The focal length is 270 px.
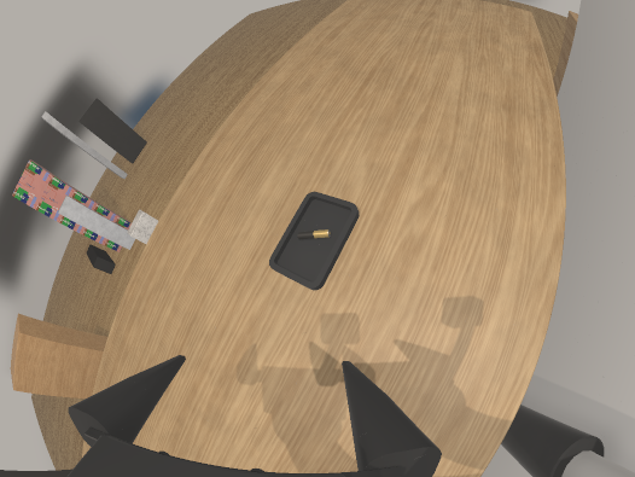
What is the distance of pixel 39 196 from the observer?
4.078 ft

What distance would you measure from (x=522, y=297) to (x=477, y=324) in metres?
0.067

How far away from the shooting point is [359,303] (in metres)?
0.311

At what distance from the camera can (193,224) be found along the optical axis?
47.3 centimetres

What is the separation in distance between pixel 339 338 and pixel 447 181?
0.255 meters

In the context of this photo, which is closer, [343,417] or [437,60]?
[343,417]

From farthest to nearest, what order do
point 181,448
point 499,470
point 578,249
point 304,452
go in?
1. point 578,249
2. point 499,470
3. point 181,448
4. point 304,452

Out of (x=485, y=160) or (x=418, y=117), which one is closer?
(x=485, y=160)

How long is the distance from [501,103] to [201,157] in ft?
2.090

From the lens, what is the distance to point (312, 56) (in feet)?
1.969

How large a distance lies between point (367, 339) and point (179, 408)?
0.329 meters

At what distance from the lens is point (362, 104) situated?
45.1 cm

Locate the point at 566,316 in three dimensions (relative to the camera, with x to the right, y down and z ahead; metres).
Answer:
(0.559, 0.167, 0.387)

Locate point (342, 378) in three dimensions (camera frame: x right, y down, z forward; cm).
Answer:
(2.9, 16.4, 28.0)

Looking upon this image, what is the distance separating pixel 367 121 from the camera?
428 millimetres

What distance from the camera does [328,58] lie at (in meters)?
0.567

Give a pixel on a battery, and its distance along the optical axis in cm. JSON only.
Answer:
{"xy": [314, 234], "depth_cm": 35.6}

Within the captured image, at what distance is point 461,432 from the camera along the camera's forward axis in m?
0.207
